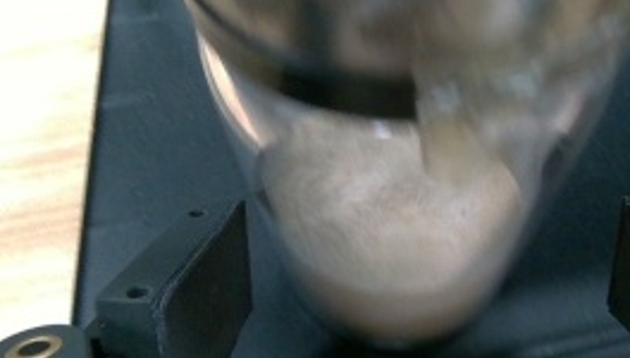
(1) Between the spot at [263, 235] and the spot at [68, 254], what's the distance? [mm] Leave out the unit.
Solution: 66
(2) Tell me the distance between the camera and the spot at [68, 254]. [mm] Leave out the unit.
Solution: 164
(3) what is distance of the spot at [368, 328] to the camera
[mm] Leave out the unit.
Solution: 120
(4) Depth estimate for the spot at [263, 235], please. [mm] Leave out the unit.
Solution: 137
